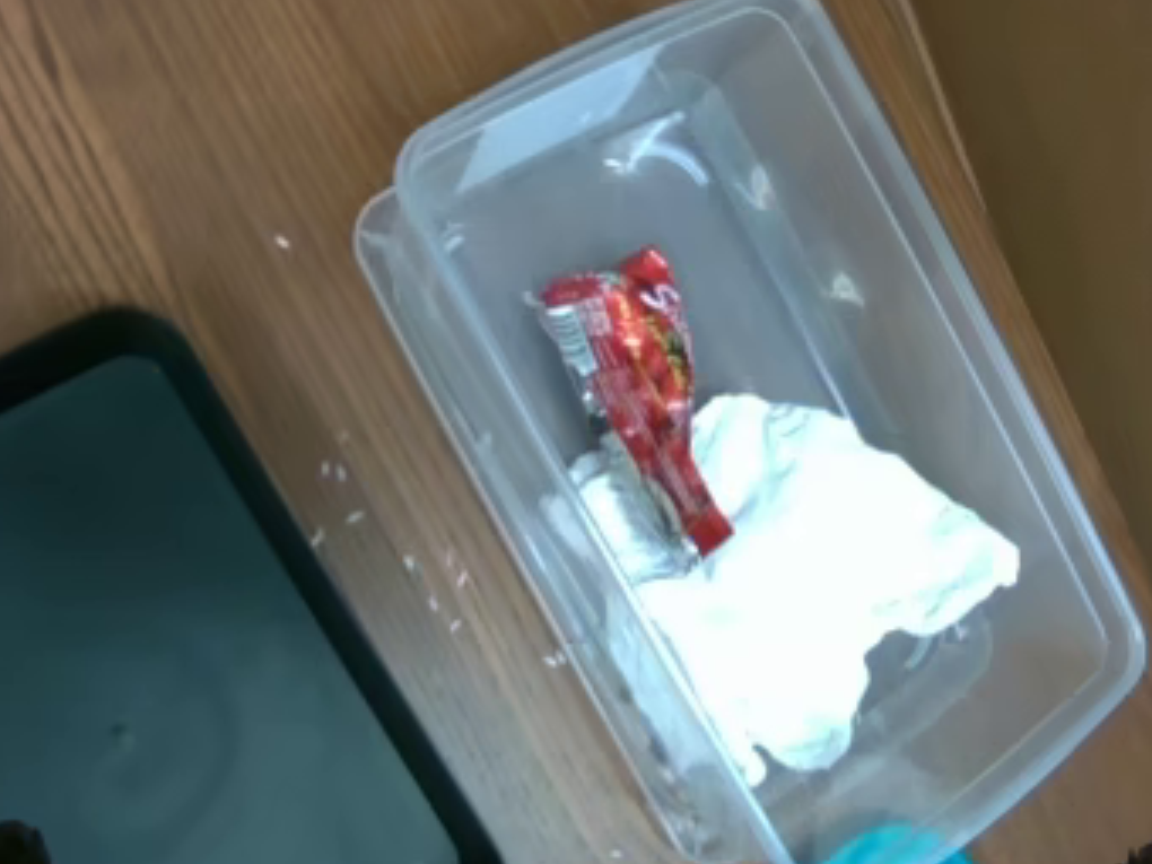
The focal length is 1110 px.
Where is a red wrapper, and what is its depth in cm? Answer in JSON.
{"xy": [611, 313], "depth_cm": 46.4}
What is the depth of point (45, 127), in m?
0.422
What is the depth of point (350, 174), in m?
0.460
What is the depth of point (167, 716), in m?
0.416
